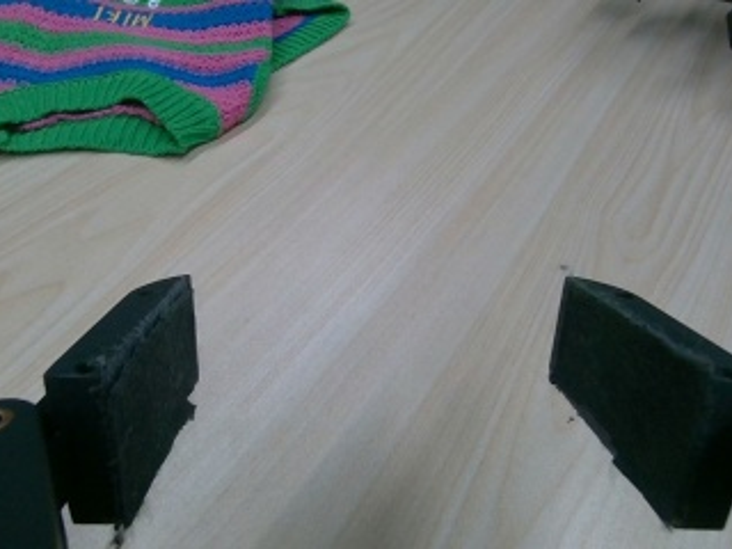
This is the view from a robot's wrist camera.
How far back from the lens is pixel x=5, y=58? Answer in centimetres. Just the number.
23.7
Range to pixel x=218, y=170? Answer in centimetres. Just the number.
21.9
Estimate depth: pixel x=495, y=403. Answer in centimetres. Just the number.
15.8
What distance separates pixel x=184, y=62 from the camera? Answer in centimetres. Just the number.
24.8
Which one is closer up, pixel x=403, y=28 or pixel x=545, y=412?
pixel x=545, y=412
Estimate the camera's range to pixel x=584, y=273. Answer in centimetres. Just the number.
19.4
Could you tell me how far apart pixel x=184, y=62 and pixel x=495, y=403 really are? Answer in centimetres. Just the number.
21.9
